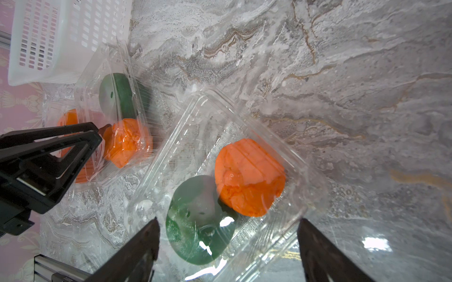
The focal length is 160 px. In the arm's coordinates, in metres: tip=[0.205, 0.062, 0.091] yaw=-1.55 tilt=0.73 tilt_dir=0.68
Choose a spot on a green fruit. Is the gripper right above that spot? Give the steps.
Green fruit: pixel (195, 219)
Spot straight below the gripper: (250, 208)
Gap right in the image ≈ -0.045 m
Gap up in the image ≈ -0.012 m
Image right, in the arm's axes = (cos(yaw), sin(yaw)) = (cos(-1.55), sin(-1.55)) = (0.021, -1.000)
Image up, in the arm's axes = (-sin(yaw), cos(yaw)) = (1.000, 0.021)
Move = gap right · image right + gap up · image up = -0.045 · (0.021, -1.000) + (-0.012) · (1.000, 0.021) = (-0.013, 0.045) m
Target = tip + move = (0.205, 0.062) + (-0.013, 0.045) = (0.192, 0.107) m
Distance to move = √((-0.013)² + 0.045²) = 0.047 m
Lined up (within 0.02 m)? 0.047 ≥ 0.02, so no
